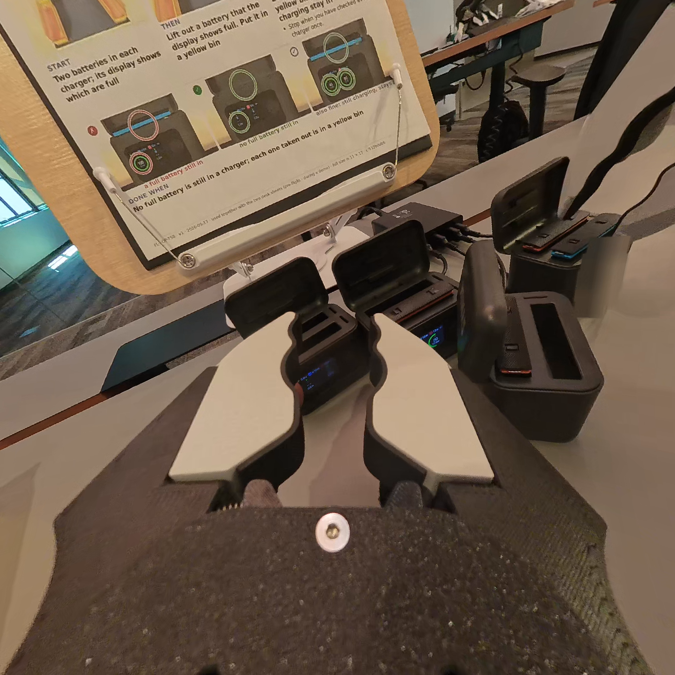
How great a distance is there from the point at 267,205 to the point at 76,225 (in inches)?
6.00

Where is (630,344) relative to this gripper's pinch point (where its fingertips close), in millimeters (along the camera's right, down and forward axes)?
(192, 14, 41)

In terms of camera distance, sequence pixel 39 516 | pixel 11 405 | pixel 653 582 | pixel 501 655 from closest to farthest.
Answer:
1. pixel 501 655
2. pixel 653 582
3. pixel 39 516
4. pixel 11 405

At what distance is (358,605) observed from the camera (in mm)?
41

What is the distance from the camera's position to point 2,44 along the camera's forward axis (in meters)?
0.200

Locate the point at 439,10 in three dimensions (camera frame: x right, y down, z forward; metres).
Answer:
(1.287, -4.132, 3.581)

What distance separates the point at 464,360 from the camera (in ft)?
0.443

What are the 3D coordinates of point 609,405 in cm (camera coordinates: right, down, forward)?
(15.6, 3.9, 16.2)

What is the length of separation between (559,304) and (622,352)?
66 mm

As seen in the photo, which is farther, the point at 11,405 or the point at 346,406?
the point at 11,405

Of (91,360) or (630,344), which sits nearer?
(630,344)

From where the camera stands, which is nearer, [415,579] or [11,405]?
[415,579]

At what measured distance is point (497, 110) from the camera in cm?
162.7

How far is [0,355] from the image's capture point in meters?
2.460

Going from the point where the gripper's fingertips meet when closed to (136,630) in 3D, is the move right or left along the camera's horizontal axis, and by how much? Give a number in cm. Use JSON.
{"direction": "left", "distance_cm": 2.6}

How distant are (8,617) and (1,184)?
7.644m

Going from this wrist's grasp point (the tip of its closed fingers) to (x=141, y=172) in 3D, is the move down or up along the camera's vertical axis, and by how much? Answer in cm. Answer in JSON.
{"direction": "up", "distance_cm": 12.5}

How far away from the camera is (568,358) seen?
143 mm

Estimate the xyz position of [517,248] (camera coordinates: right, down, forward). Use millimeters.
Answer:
(134, -67, 212)

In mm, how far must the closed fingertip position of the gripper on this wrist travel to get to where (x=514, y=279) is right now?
160

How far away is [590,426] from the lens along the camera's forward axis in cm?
15.7

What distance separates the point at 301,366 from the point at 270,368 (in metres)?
0.099

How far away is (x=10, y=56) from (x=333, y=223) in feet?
0.994

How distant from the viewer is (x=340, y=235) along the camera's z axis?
451 millimetres

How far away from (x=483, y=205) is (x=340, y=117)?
0.789 feet

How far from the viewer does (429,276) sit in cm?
21.9

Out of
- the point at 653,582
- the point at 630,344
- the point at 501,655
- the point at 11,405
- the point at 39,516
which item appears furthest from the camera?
the point at 11,405
